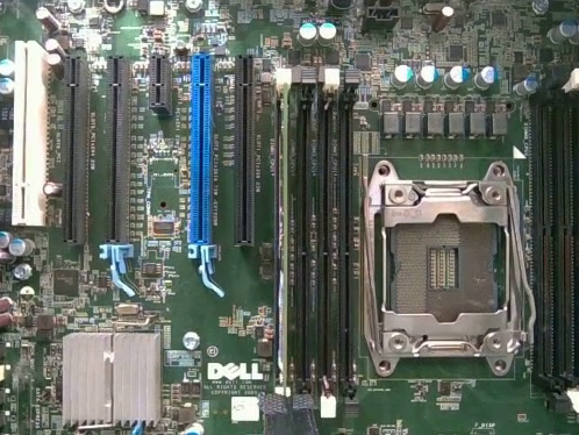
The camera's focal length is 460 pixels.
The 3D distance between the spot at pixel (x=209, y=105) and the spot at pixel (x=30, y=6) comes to 4 inches.
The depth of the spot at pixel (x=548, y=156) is 9 inches.
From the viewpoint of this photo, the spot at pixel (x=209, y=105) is 9 inches away.
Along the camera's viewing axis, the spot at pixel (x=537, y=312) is 9 inches out.
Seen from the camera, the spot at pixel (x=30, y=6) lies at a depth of 9 inches.
